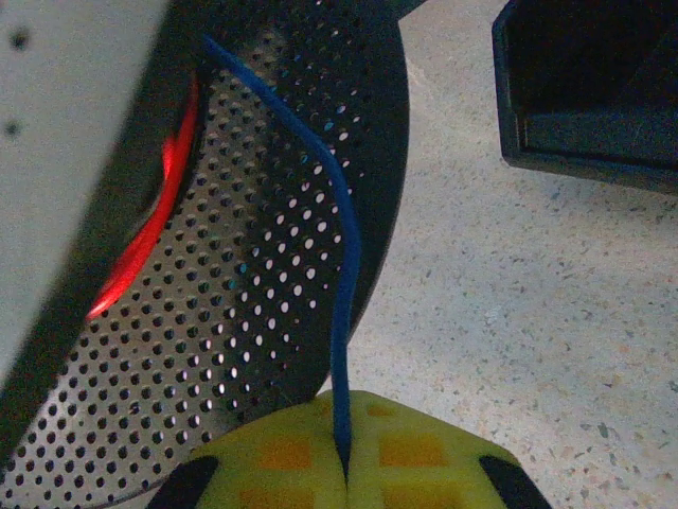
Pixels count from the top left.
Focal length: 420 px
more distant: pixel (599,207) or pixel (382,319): pixel (382,319)
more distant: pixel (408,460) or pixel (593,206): pixel (593,206)
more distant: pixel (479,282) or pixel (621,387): pixel (479,282)
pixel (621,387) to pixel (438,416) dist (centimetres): 8.2
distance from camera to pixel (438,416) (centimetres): 20.0
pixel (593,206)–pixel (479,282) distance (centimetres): 6.6
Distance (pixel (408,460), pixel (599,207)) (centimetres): 17.4
